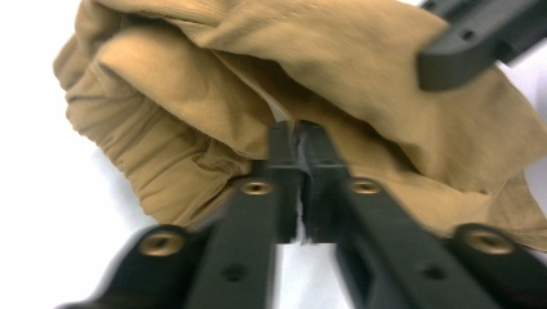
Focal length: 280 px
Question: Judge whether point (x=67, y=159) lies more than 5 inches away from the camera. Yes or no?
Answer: Yes

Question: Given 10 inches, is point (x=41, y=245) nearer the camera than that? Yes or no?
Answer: Yes

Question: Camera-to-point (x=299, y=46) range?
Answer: 3.4 inches

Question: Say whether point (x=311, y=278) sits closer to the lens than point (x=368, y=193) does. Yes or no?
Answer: No

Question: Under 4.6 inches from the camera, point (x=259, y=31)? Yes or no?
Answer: Yes

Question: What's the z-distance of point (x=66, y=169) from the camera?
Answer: 5.9 inches

